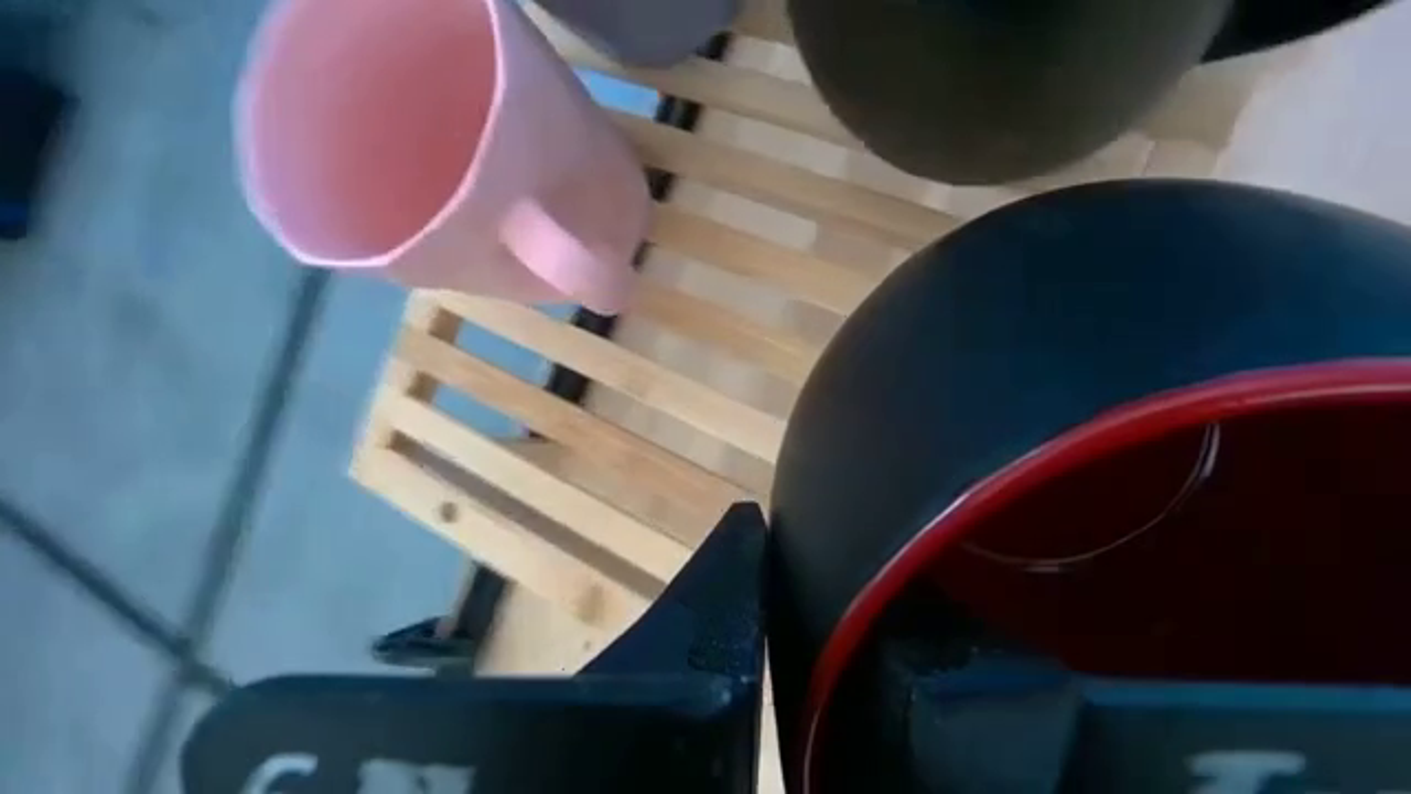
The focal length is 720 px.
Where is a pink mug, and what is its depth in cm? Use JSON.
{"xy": [444, 173], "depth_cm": 22.6}
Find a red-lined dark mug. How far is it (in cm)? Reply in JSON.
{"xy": [1094, 453], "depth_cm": 6.3}
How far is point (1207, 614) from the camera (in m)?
0.137
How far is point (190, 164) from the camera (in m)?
1.914
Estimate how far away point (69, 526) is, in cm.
203.5
